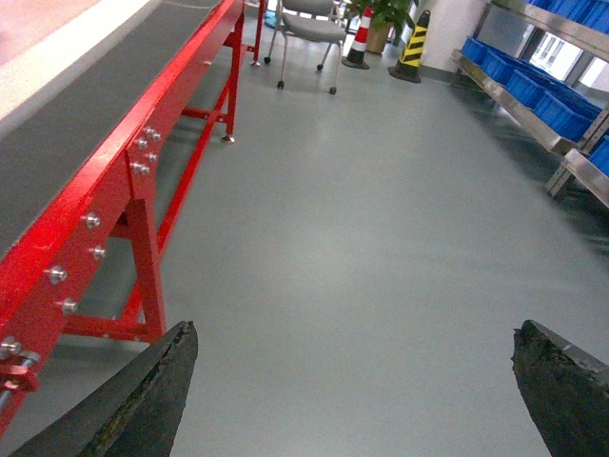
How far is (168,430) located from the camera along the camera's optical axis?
85 millimetres

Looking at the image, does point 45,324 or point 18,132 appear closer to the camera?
point 45,324

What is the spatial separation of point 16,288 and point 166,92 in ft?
1.597

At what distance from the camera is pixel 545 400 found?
0.274 feet

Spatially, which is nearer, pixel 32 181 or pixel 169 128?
pixel 32 181

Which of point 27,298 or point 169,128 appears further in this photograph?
point 169,128

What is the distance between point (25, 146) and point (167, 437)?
568 mm

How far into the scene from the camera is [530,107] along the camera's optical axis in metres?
2.800

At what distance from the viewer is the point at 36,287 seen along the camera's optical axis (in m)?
0.362

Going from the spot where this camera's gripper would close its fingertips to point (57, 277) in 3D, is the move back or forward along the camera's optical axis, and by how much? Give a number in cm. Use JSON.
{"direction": "forward", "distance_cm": 28.8}

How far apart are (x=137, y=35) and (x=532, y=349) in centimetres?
105.3

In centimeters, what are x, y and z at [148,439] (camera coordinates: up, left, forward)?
(-4.1, 3.3, 7.7)

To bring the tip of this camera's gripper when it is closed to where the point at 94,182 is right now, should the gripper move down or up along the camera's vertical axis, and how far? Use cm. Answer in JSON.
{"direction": "up", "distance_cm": 9.1}

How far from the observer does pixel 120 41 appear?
0.848 metres

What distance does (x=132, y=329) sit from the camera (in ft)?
3.458

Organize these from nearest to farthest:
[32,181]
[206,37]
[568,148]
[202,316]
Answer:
1. [32,181]
2. [206,37]
3. [202,316]
4. [568,148]

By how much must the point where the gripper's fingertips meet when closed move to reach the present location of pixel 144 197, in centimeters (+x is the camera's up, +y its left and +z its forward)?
(9.1, 30.0, 56.4)

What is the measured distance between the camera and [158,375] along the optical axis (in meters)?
0.079

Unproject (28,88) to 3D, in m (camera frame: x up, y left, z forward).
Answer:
(0.241, 0.457, 0.617)

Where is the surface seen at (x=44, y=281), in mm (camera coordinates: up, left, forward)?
(-44, 260, 371)

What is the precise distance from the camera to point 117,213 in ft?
1.819

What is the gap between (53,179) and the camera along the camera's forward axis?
0.463 metres

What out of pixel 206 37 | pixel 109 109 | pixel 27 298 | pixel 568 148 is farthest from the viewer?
pixel 568 148

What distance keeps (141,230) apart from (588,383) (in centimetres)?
77.1

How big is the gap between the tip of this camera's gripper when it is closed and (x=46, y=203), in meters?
0.453

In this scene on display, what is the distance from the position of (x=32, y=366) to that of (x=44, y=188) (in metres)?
0.207

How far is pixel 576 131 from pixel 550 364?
3000 mm
